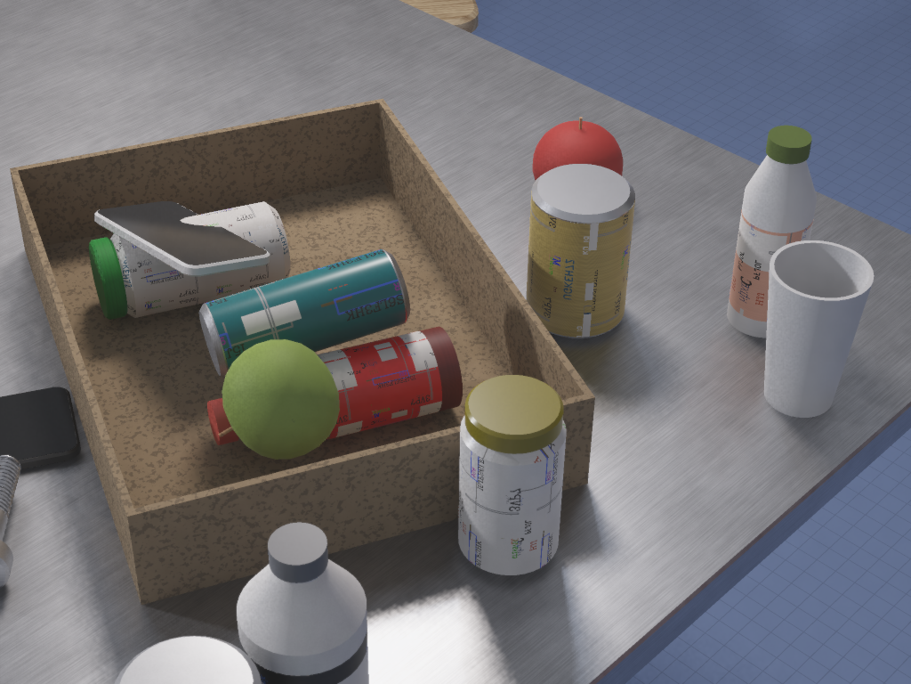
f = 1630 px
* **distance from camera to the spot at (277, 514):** 992 mm
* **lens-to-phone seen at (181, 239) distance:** 1162 mm
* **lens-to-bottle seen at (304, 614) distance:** 827 mm
